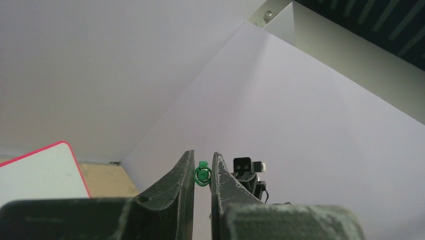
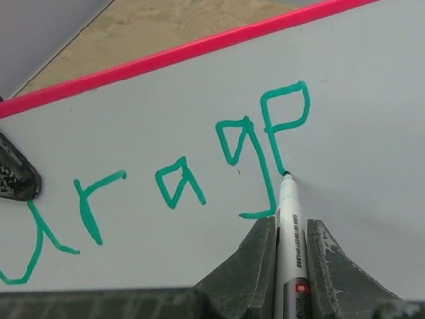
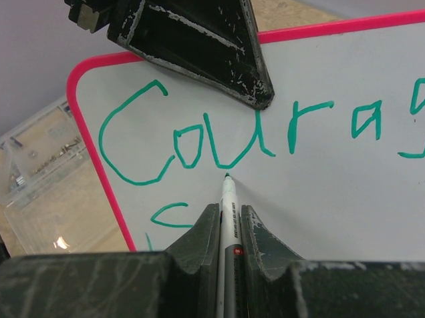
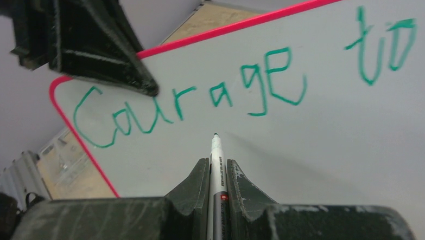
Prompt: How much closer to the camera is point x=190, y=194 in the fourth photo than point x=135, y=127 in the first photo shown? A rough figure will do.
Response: 88 centimetres

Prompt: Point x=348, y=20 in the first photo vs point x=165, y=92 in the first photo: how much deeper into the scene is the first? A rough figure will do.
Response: approx. 128 centimetres

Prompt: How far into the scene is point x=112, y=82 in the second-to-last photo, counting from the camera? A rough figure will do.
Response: approx. 17 centimetres

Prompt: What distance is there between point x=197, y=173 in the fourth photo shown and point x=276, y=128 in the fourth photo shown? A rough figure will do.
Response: approx. 13 centimetres

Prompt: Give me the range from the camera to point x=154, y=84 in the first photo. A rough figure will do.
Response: approx. 87 centimetres

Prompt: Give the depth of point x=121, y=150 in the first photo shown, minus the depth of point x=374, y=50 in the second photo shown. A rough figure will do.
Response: 85 centimetres

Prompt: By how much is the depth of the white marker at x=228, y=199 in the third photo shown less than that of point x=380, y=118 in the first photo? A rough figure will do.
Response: 59 centimetres

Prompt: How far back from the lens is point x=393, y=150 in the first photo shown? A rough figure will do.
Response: approx. 70 centimetres

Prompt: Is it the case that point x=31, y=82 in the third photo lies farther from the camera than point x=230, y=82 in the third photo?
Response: yes

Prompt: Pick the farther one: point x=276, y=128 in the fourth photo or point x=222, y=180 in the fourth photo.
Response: point x=276, y=128 in the fourth photo

